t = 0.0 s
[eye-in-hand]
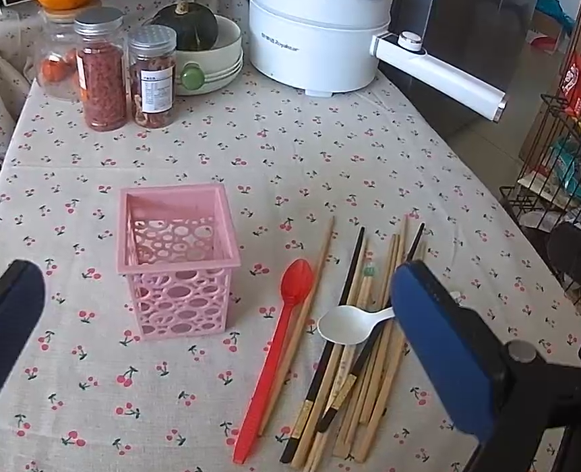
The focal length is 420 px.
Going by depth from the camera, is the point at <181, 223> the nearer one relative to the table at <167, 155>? Yes
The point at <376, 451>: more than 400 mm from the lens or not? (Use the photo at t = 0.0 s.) No
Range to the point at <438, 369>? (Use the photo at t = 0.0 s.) 94 mm
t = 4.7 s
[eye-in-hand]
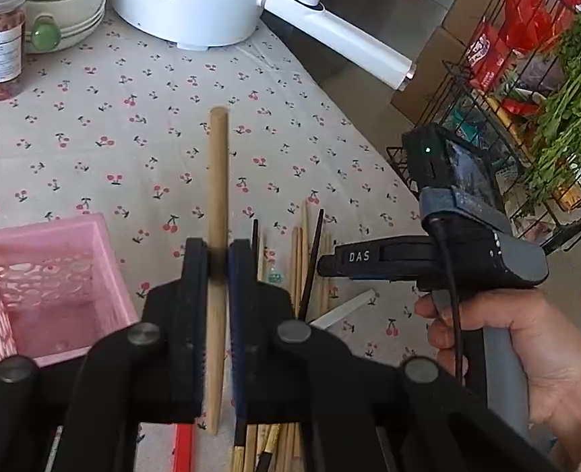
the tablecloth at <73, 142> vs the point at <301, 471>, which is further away The tablecloth at <73, 142>
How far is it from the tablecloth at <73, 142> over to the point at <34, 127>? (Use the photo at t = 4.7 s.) 42 mm
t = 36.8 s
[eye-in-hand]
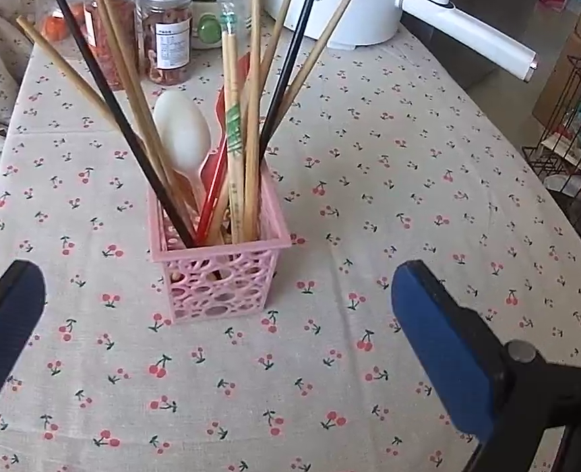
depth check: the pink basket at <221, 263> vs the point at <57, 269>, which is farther The point at <57, 269>
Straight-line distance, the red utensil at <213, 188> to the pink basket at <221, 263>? 53 mm
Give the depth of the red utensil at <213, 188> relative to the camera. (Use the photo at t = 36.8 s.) 260 mm
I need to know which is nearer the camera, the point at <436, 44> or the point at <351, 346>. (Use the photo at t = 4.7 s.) The point at <351, 346>
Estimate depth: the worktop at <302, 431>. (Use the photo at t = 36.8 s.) 264 mm
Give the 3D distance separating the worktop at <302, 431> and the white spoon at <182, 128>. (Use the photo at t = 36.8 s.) 216 mm
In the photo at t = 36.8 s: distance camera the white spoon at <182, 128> 236 mm
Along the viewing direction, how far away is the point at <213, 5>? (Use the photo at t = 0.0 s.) 717 mm
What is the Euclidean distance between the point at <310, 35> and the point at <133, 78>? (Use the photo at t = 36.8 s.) 388 mm
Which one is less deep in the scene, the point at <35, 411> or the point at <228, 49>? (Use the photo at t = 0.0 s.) The point at <35, 411>
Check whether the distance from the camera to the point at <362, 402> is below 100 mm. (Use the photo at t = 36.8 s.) No
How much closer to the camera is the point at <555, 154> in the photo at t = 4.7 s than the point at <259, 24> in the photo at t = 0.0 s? 159 mm
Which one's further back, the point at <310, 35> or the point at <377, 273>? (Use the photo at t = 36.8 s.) The point at <310, 35>
